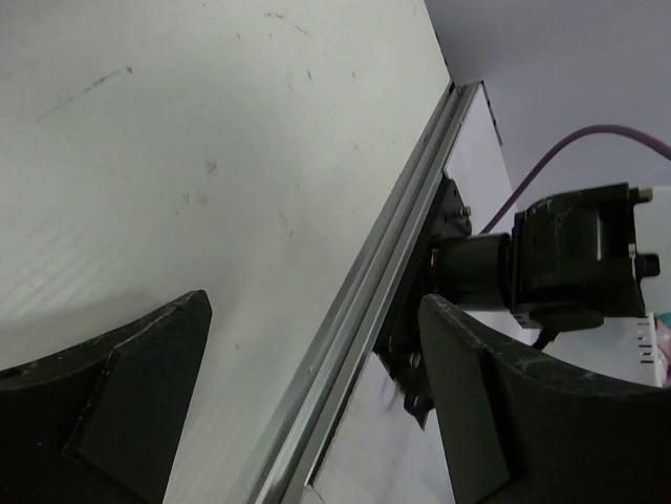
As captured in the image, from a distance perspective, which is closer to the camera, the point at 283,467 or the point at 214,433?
the point at 214,433

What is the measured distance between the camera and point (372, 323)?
0.28m

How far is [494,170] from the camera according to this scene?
0.54 meters

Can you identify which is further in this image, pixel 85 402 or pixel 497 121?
pixel 497 121

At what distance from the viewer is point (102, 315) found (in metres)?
0.14

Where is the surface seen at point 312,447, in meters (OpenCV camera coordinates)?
(-0.008, 0.105, 0.224)

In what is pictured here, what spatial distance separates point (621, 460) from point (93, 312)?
14.7 cm

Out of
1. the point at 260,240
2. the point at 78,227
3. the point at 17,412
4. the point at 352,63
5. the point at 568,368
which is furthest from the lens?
the point at 352,63

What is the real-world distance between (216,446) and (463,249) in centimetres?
22.8

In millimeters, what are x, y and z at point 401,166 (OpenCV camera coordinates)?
(60, -73, 335)

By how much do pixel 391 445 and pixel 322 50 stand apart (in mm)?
268

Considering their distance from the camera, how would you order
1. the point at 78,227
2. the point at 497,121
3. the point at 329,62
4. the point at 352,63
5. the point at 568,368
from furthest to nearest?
the point at 497,121, the point at 352,63, the point at 329,62, the point at 78,227, the point at 568,368

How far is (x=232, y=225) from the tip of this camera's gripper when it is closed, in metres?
0.07

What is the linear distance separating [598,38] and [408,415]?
42.9cm

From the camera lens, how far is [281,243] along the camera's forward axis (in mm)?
216

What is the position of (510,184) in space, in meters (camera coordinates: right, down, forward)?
(0.267, -0.105, 0.601)

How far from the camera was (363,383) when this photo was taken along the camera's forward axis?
26.4 cm

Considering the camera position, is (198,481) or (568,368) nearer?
(568,368)

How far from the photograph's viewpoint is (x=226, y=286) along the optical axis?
186mm

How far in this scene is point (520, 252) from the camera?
0.28m

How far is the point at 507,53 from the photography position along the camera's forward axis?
0.47m

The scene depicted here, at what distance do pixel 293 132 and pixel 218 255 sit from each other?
88mm

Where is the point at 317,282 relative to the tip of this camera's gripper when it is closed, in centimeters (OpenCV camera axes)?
(-0.1, -0.1, 8.8)

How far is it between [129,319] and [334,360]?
0.432 ft

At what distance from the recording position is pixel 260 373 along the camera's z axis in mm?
198

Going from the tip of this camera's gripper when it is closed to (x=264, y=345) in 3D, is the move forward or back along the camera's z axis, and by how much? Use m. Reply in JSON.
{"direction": "forward", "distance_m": 0.052}

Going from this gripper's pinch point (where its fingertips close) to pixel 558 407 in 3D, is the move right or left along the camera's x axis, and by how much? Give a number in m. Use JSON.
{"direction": "right", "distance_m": 0.039}
